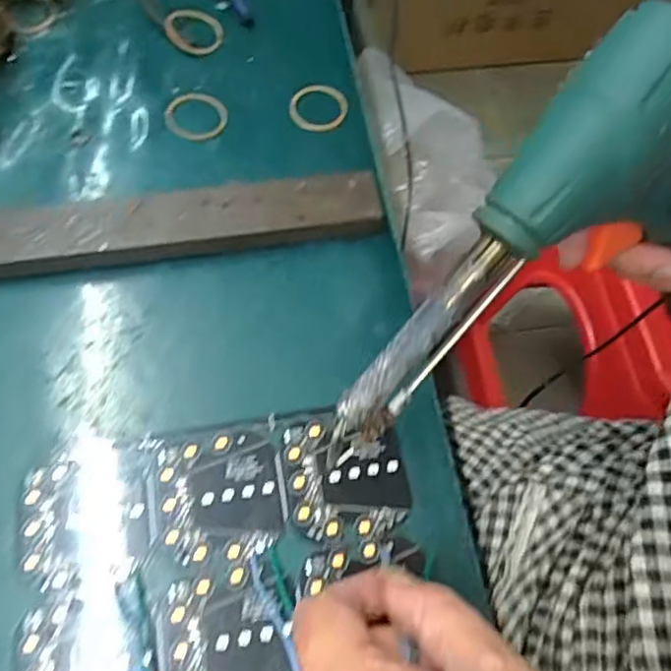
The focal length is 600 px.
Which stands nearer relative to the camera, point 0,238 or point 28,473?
point 28,473

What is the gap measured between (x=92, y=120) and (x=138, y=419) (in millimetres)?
171

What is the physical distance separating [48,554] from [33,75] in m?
0.258

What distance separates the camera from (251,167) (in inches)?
12.64

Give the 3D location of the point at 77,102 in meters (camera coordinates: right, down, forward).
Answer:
(-0.143, -0.129, 0.327)

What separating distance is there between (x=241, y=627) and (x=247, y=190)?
0.195m

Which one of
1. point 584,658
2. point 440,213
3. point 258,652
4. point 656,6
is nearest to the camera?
point 656,6

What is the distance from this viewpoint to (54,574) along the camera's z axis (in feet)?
0.776

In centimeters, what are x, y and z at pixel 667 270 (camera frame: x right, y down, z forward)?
(13.6, -2.7, 25.1)

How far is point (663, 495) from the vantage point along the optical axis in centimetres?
25.6

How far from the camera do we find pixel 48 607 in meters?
0.232

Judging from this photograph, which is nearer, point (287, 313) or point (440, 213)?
point (287, 313)

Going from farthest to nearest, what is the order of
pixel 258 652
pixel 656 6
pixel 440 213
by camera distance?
1. pixel 440 213
2. pixel 258 652
3. pixel 656 6

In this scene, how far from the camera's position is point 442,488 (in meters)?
0.266

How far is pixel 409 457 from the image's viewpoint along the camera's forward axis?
268 millimetres

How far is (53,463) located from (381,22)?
144.0 centimetres

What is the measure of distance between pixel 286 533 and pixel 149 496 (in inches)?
2.34

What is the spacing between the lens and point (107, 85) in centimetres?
33.2

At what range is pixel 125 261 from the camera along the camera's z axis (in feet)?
0.922

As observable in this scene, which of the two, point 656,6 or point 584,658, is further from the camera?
point 584,658

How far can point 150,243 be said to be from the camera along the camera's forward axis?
28.3 centimetres

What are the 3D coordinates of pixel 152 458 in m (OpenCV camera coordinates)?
(-0.078, 0.053, 0.257)

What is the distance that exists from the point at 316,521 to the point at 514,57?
1.396 meters
